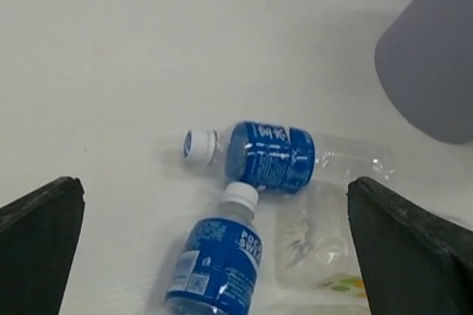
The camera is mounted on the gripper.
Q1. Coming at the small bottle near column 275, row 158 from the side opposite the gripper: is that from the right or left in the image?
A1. Right.

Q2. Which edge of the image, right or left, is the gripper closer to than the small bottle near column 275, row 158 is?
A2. Left.

